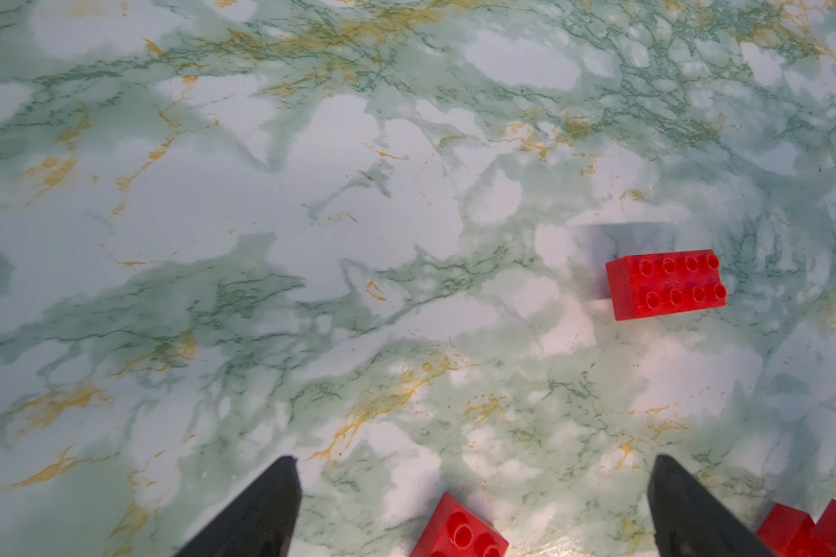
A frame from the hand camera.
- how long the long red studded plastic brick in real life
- 65 mm or so.
